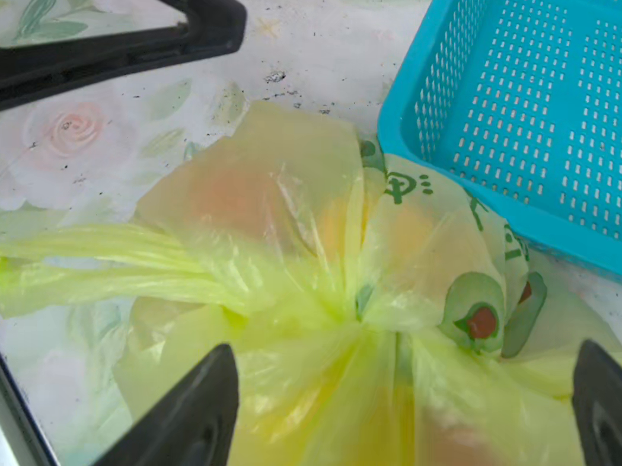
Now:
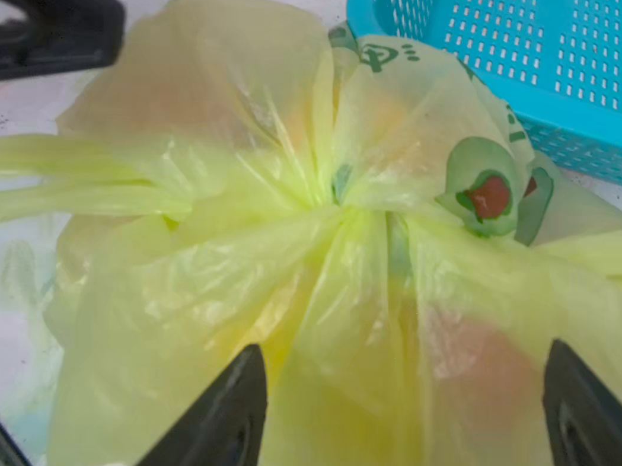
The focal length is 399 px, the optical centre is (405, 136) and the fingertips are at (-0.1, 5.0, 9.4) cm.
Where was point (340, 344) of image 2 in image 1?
[351, 437]
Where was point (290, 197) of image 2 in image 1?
[323, 306]
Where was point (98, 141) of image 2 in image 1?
[176, 237]
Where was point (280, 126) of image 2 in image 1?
[318, 244]
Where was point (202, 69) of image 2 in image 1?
[260, 190]
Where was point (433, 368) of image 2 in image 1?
out of view
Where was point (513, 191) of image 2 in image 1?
[500, 318]
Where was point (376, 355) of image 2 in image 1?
[380, 450]
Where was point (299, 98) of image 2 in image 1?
[335, 217]
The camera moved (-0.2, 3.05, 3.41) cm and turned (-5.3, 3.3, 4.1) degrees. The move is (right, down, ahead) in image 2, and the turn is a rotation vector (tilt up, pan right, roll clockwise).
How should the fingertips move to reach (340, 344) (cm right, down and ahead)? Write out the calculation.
Same point in image 1: (351, 437)
Lens distortion: small, but non-square pixels can throw off triangulation
Estimated depth ≈ 9.7 cm
Right of the camera ≈ -1.6 cm
Down from the camera ≈ 4.7 cm
Offset = (right, down, depth) - fingertips = (-1.6, 4.7, 9.7) - (-0.1, 5.0, 9.4) = (-1.5, -0.3, 0.3) cm
Would closing now pinch that exact spot? yes
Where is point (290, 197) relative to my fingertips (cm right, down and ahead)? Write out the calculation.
Same point in image 1: (323, 306)
Lens distortion: small, but non-square pixels can throw off triangulation
Estimated depth ≈ 11.3 cm
Right of the camera = (x - centre x) × depth / focal length = (290 - 405) × 11.3 / 399 = -3.3 cm
Down from the camera = (y - centre y) × depth / focal length = (197 - 136) × 11.3 / 399 = 1.7 cm
Offset = (right, down, depth) - fingertips = (-3.3, 1.7, 11.3) - (-0.1, 5.0, 9.4) = (-3.2, -3.3, 1.9) cm
Would closing now pinch that exact spot? no
